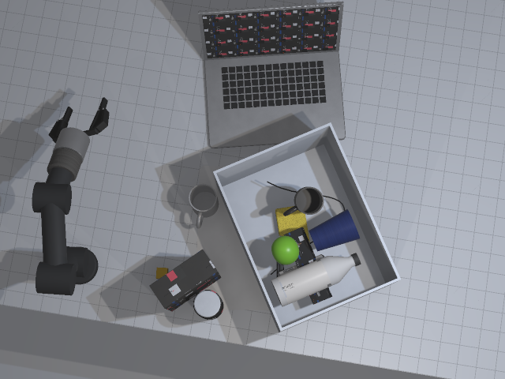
The laptop seen at (271,73) lies at a distance from pixel (289,356) of about 3.3 feet.
From where the picture was taken, pixel (392,46) is about 8.6 feet away.
The distance between the camera and pixel (213,106) comes out to 8.5 feet.
The mug seen at (203,202) has a depth from the camera of 8.4 feet.
The straight-line distance between the mug seen at (203,202) and the bottle seen at (312,278) is 1.2 feet.
The bottle seen at (312,278) has a depth from the camera of 7.8 feet.
Between the laptop seen at (271,73) and pixel (289,356), the one closer to the camera is the laptop seen at (271,73).
In the real scene, pixel (392,46) and pixel (288,57) are separated by 0.9 feet, point to point.
